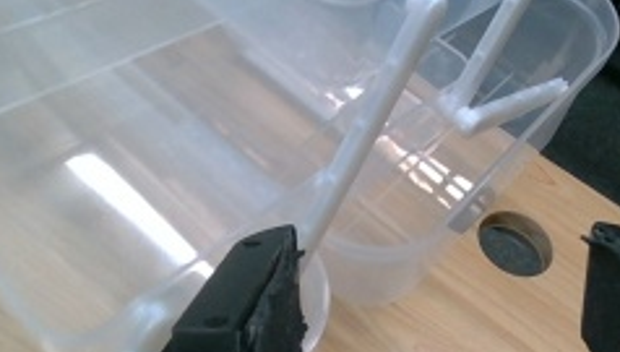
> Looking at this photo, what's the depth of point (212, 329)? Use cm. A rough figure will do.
Approximately 7 centimetres.
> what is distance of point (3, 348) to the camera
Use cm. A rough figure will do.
Approximately 27 centimetres.
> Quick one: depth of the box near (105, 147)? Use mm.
Approximately 345 millimetres.
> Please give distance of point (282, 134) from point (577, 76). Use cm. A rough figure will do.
Approximately 18 centimetres.
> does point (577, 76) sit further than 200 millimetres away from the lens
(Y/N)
Y.
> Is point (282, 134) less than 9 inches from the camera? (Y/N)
N.
